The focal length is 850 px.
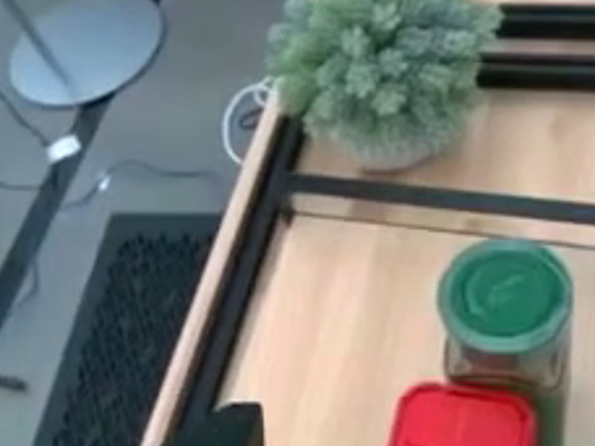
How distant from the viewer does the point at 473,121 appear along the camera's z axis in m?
0.645

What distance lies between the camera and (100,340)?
0.963 metres

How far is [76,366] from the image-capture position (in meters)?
0.951

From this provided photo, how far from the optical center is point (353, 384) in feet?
1.259

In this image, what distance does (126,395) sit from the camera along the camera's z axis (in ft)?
2.993

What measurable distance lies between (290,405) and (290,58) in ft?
0.880

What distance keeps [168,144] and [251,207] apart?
1308 millimetres

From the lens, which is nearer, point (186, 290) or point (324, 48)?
point (324, 48)

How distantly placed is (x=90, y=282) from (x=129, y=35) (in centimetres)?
123.3

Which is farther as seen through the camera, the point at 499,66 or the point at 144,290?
the point at 144,290

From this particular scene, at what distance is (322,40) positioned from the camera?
556 mm

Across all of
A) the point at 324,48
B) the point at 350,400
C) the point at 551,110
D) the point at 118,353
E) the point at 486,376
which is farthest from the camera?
the point at 118,353

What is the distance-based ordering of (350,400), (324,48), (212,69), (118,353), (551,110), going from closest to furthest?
(350,400) → (324,48) → (551,110) → (118,353) → (212,69)

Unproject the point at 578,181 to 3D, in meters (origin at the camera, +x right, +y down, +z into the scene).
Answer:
(0.200, -0.030, 0.590)

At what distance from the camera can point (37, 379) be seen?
64.26 inches

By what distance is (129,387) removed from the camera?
0.916m

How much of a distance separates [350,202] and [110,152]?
158.1cm

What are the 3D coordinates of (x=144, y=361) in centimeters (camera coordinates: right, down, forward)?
(-16.4, 15.2, 93.0)

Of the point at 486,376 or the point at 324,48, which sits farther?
the point at 324,48

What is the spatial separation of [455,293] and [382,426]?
11.4 cm

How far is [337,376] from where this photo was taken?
0.388 m

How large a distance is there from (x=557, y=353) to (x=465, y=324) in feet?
0.114

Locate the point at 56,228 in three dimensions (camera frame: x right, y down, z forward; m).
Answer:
(-0.507, 0.015, 1.849)
